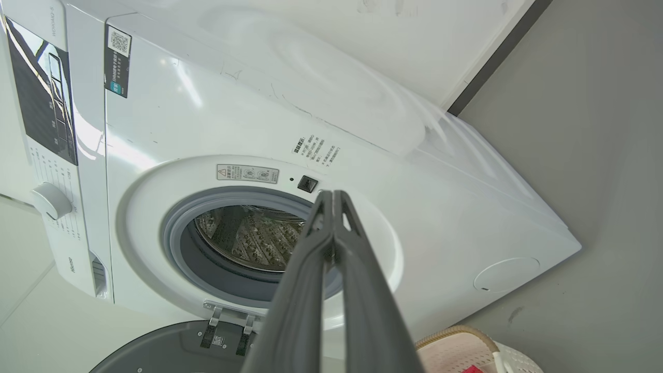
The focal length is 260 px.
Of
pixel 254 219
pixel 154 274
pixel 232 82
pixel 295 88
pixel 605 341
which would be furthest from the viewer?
pixel 254 219

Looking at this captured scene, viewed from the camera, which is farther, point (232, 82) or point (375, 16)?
point (375, 16)

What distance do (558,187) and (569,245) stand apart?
6.13 inches

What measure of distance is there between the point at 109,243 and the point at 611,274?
0.817m

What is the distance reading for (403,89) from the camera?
73.7 centimetres

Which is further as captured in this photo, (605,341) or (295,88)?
(605,341)

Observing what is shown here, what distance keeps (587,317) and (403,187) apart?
384mm

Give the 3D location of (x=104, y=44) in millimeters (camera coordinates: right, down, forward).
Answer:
(-212, -132, 230)

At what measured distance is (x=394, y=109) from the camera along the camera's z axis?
18.72 inches

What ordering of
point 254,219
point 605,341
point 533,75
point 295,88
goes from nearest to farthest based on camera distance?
1. point 295,88
2. point 605,341
3. point 533,75
4. point 254,219

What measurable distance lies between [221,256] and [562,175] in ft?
2.483

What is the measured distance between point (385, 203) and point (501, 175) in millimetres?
300

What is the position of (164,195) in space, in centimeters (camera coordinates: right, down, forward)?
(-23.8, 1.7, 36.3)

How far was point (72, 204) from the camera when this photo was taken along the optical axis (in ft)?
1.205

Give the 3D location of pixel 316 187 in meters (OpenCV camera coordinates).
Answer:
(-0.019, 0.005, 0.353)

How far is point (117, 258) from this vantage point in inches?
17.36

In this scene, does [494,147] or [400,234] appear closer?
[400,234]

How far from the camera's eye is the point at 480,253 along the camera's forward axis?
1.338ft

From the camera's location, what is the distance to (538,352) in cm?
42.2

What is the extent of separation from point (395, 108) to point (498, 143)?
1.291 feet

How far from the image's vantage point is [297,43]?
0.502 meters

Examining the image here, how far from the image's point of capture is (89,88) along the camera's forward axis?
0.257 metres

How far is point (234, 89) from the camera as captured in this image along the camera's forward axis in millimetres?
253
